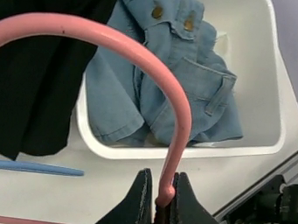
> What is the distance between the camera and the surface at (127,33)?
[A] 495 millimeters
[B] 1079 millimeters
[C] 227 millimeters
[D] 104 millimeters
[A]
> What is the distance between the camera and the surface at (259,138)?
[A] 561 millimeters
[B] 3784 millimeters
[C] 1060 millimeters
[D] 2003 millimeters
[A]
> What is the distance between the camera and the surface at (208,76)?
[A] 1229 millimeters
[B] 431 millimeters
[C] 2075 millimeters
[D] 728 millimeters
[B]
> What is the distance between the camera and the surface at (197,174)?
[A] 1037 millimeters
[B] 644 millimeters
[B]
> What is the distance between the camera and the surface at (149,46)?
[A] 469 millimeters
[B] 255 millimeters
[A]
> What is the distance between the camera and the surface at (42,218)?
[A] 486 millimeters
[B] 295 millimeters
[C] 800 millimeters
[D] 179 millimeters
[A]
